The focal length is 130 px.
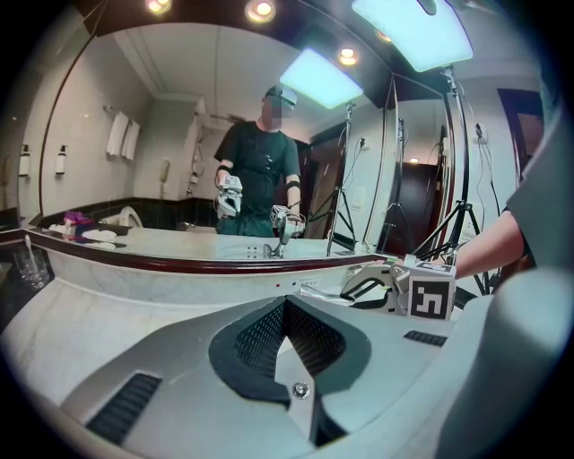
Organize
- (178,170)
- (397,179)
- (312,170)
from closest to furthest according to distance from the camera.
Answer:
(397,179) < (178,170) < (312,170)

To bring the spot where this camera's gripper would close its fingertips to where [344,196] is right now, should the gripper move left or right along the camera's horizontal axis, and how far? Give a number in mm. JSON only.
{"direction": "right", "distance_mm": 366}

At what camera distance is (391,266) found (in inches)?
7.53

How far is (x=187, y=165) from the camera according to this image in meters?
1.42

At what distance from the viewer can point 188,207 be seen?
69.72 inches

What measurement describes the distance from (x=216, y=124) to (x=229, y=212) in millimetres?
1927

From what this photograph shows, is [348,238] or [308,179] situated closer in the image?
[348,238]

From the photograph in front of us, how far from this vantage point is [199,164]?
169.2 cm

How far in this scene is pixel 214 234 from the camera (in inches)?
32.88

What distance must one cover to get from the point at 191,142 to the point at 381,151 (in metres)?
1.96

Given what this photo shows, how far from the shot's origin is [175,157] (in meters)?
1.16

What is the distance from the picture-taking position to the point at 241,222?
34.48 inches

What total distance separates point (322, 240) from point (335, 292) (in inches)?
28.56

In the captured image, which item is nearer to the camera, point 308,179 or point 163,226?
point 163,226

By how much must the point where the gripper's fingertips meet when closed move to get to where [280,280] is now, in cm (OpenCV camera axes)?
(-2.2, 9.4, 25.3)

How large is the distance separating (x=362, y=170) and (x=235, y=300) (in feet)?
3.81

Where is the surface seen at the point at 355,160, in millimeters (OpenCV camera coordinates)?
(589, -567, 989)

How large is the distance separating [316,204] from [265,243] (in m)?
1.17

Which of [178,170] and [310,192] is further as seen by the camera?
[310,192]

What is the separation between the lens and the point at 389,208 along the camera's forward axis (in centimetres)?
75.8

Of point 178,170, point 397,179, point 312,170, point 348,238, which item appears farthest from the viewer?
point 312,170

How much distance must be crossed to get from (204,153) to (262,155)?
1.51 meters

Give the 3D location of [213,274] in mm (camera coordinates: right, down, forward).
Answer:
(-161, 107, 276)

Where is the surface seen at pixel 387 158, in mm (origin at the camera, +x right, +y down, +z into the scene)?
(728, -493, 762)

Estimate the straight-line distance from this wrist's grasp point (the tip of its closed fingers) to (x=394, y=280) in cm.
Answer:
17.9

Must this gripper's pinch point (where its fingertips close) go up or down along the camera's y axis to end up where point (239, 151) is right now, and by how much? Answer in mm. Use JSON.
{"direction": "up", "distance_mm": 526}

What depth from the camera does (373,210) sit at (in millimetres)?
848
